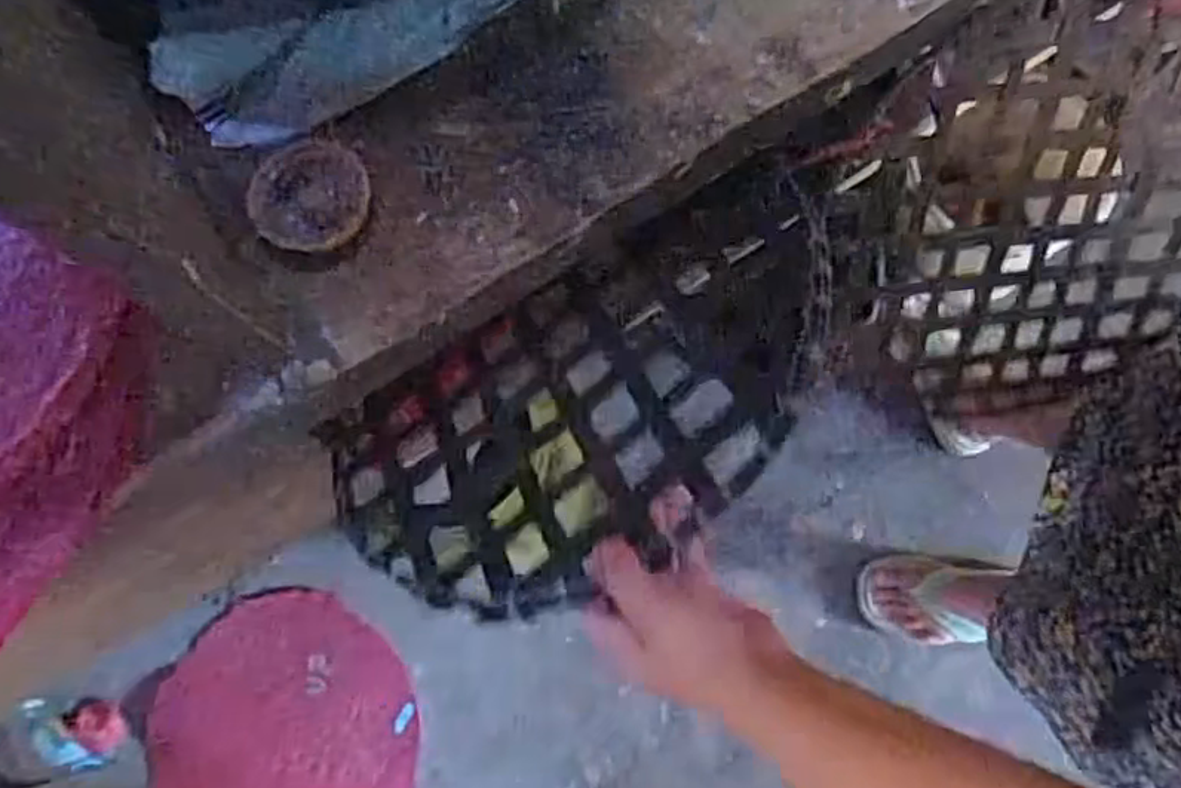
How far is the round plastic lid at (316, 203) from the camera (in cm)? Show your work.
Opposite edges: (244, 196), (372, 196)
Actual size: about 7.1 cm
Apparent size = 372 - 244 = 128 px
Focal length: about 930 px
Distance from the camera = focal length * actual size / apparent size = 930 * 7.1 / 128 = 51.6 cm
